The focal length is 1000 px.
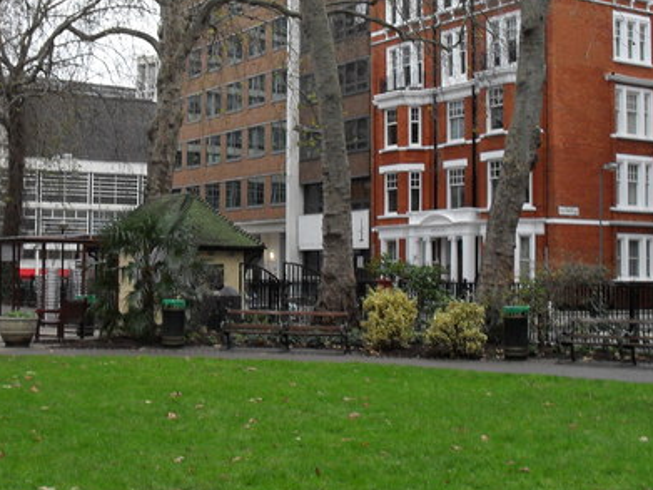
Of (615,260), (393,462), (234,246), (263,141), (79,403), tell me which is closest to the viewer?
(393,462)

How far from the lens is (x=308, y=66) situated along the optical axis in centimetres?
5709

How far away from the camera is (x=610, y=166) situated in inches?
1650

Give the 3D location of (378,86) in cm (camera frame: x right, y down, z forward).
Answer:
(269, -828, 5209)

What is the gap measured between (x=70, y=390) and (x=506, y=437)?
5.46 meters

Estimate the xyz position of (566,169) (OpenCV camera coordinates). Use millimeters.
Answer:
(10167, -3198, 42952)

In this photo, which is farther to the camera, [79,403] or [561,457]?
[79,403]

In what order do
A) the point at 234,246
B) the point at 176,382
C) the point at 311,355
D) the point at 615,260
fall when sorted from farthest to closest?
the point at 615,260 > the point at 234,246 > the point at 311,355 > the point at 176,382

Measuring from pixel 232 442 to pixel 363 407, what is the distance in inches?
102

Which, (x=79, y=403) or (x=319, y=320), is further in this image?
(x=319, y=320)

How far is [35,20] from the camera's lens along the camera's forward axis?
1309 inches

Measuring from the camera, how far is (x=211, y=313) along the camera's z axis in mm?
22434

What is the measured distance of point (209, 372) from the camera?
14.7 metres

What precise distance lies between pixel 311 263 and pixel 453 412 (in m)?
48.0

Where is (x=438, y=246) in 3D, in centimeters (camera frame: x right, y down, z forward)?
(525, 7, 4743)

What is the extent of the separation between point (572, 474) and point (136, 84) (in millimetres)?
28275

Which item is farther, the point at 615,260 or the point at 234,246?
the point at 615,260

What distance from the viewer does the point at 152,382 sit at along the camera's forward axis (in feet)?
43.2

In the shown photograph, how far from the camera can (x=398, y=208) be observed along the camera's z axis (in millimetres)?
49518

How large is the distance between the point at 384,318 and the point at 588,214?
85.1 feet

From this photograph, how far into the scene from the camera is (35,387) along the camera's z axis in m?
12.4

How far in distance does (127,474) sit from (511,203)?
14429 millimetres

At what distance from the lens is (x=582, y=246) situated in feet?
141
